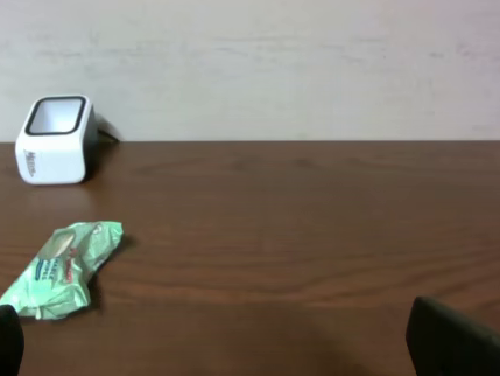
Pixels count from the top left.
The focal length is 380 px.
camera-to-crumpled teal packet distance ... 12.0 inches
the crumpled teal packet len ... 4.2 inches
